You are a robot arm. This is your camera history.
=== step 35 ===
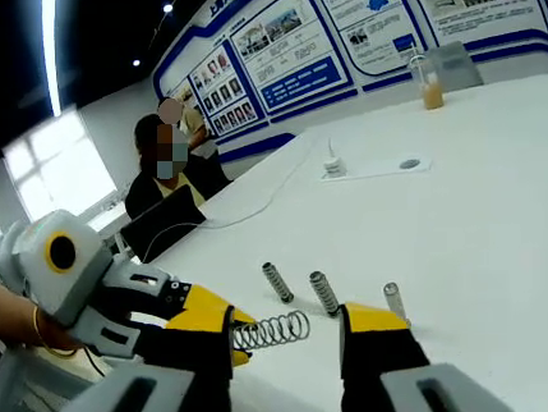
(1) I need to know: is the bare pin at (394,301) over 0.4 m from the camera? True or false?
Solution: false
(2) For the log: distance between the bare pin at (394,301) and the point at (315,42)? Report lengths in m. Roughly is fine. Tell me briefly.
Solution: About 2.5 m.
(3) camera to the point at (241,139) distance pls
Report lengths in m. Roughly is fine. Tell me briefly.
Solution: 3.6 m or so.
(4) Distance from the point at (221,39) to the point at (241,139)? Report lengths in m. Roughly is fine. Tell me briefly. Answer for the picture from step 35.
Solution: Around 1.4 m, point to point.
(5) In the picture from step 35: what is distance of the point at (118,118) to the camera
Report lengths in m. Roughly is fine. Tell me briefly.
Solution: 4.2 m or so.
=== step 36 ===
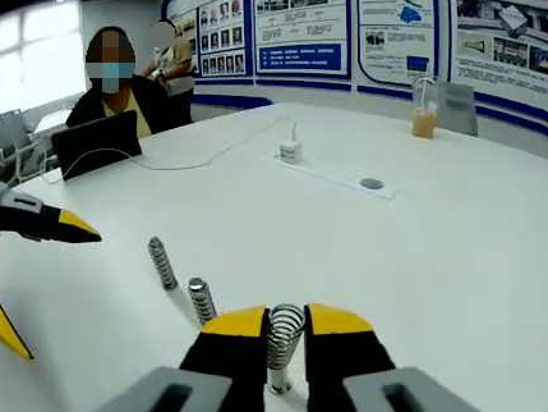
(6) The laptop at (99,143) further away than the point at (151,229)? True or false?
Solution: true
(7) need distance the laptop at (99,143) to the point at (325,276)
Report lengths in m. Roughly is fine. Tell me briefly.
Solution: Close to 0.6 m.
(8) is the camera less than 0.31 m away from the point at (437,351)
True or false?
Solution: true
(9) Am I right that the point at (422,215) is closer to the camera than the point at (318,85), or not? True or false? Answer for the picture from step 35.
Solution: true
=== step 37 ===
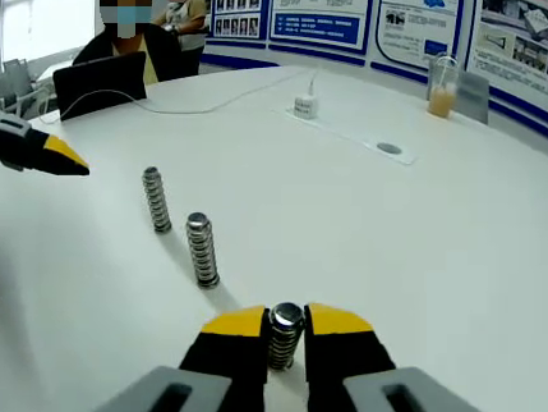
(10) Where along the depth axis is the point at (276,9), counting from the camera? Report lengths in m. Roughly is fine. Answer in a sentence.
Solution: I'd say 2.3 m.
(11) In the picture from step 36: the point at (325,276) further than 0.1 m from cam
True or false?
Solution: true
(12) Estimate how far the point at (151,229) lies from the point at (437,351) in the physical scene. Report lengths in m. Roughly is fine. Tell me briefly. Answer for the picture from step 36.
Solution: Looks like 0.4 m.
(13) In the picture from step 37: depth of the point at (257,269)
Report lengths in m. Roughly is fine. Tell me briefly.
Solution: 0.2 m, roughly.
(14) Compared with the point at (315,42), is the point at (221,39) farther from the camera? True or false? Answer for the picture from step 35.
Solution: true
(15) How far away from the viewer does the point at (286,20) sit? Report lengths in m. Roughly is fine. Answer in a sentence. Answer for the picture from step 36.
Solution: The camera is 2.2 m from the point at (286,20).
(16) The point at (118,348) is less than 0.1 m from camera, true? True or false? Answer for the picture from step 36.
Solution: false
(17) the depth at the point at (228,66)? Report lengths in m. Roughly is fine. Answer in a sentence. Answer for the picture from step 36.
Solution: That's 3.0 m.
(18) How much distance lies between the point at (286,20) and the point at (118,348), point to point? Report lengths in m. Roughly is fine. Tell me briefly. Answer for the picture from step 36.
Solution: Looks like 2.8 m.
